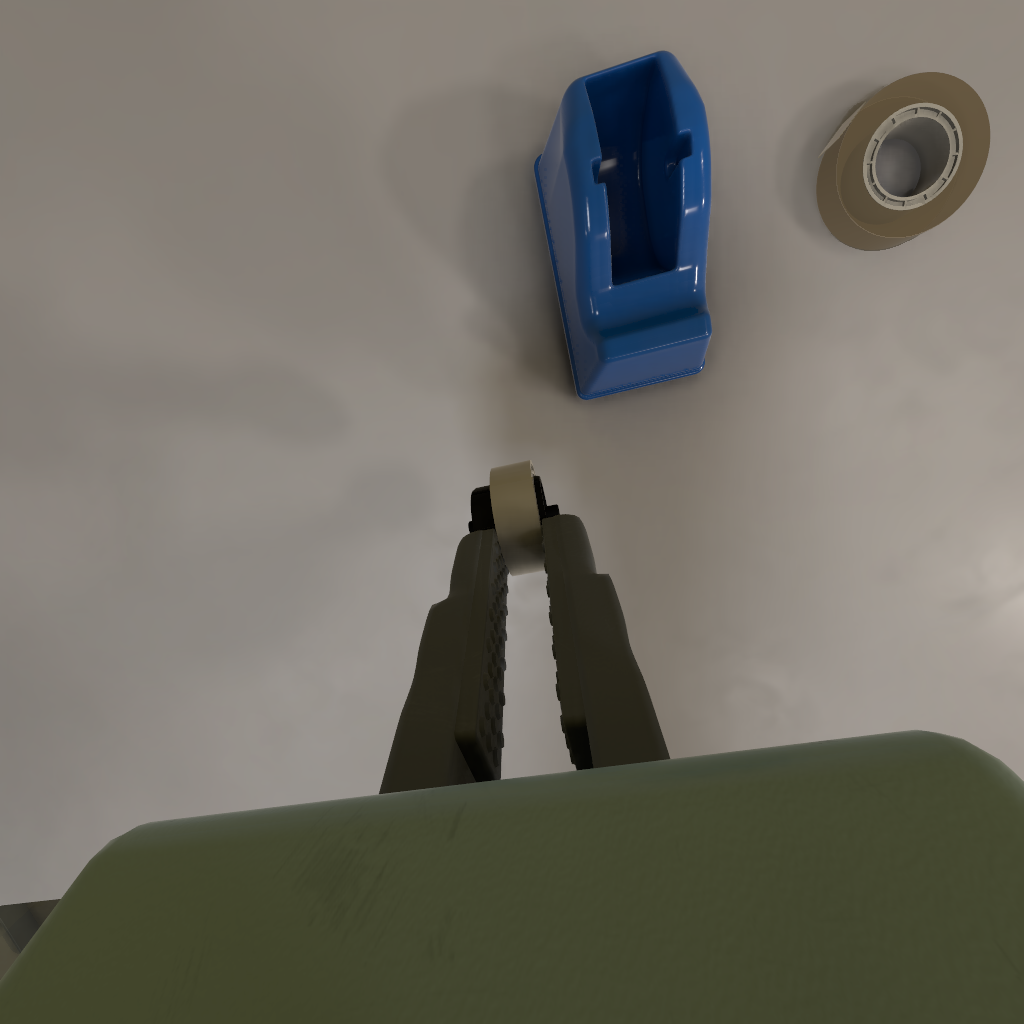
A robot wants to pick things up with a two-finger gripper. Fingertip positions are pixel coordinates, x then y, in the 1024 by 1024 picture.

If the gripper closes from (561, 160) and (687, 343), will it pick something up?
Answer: No

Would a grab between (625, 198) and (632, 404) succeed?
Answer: No

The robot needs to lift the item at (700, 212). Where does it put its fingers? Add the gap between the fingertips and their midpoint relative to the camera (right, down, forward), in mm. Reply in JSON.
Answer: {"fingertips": [[536, 282], [719, 228]], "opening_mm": 70, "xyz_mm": [44, -99, 158]}

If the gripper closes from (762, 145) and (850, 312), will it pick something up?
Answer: No

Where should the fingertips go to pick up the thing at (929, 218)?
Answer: [[846, 81], [930, 260]]

